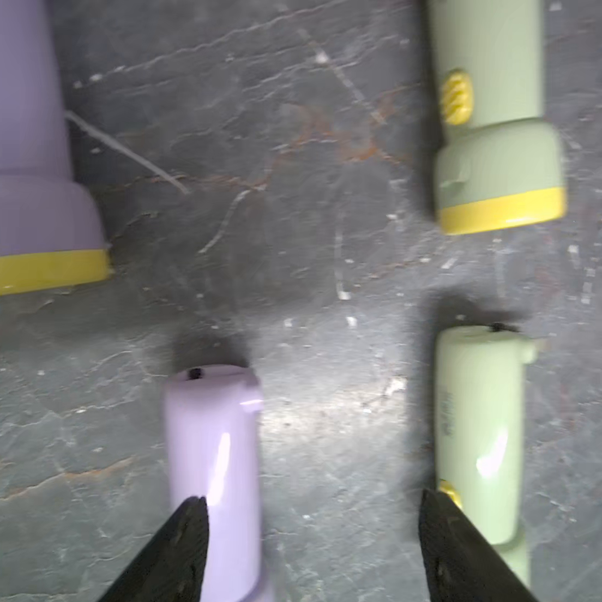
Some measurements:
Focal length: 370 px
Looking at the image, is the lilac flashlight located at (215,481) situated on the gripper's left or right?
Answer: Left.
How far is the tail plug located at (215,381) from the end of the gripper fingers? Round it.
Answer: Around 3in.
